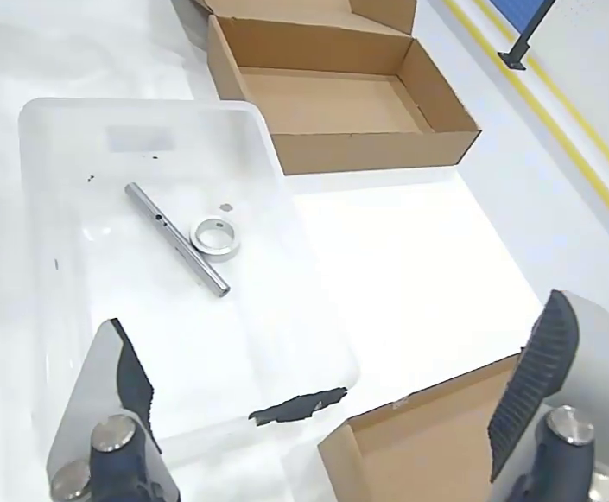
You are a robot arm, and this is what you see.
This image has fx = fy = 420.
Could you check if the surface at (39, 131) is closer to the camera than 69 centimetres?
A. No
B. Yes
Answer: B. Yes
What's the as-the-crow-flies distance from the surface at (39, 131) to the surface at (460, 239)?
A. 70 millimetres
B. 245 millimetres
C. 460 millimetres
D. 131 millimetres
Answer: C. 460 millimetres
